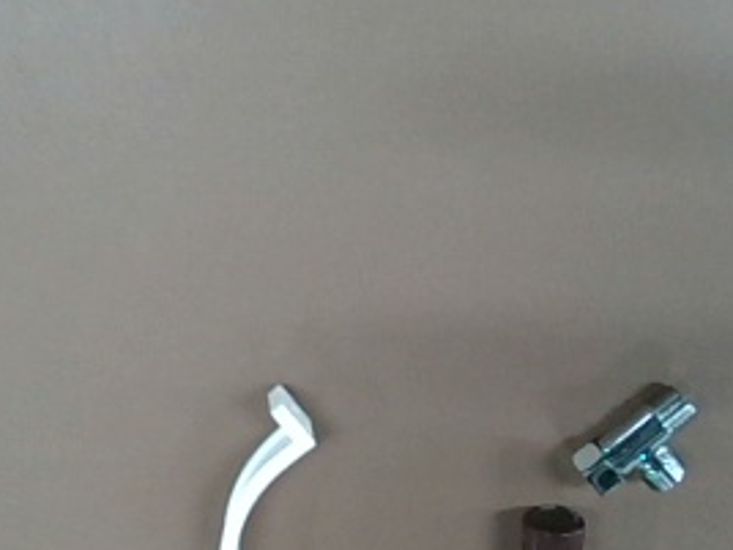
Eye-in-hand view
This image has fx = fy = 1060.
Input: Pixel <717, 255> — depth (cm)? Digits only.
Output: 48.4
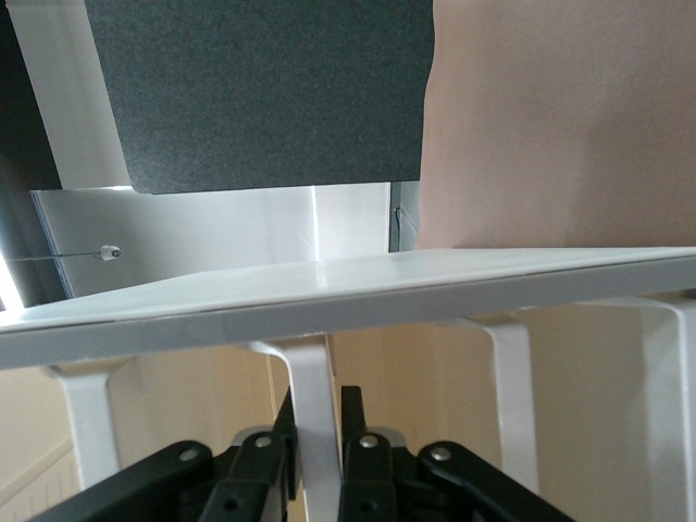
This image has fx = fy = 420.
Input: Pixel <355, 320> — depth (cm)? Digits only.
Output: 12.9
